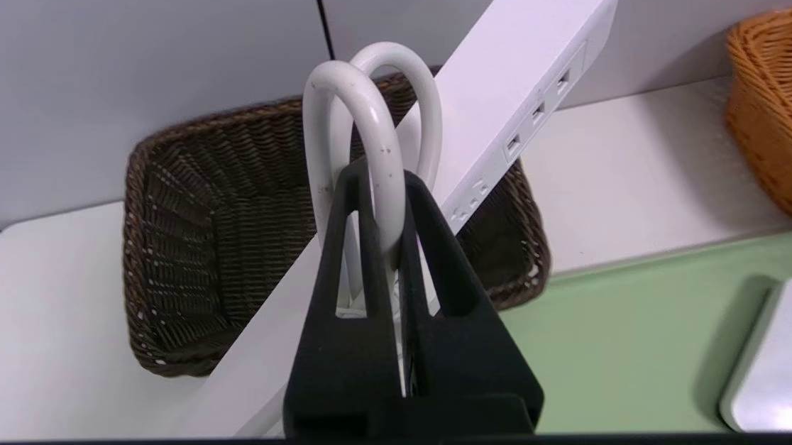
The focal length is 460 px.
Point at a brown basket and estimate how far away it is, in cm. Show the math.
Pixel: (763, 37)
Endpoints: (763, 14), (763, 187)
Span in the image = 187 − 14 = 173 px
Real span ≈ 14.8 cm
Distance = focal length × real span / span in the image = 460 × 14.8 / 173 = 39.4 cm
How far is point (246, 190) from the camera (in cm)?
45.3
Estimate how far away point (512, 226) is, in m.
0.331
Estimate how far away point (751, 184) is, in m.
0.409
